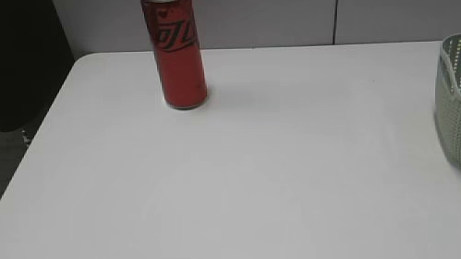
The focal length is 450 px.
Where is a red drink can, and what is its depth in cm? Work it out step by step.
Location: (174, 43)
Endpoints: (153, 49), (198, 41)
Size in pixels = sqrt((198 - 153)^2 + (49 - 41)^2) = 46 px
True size: about 5.0 cm
Depth = focal length * true size / size in pixels = 450 * 5.0 / 46 = 48.9 cm
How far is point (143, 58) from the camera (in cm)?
64.3
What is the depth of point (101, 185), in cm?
47.0
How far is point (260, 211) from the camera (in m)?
0.44
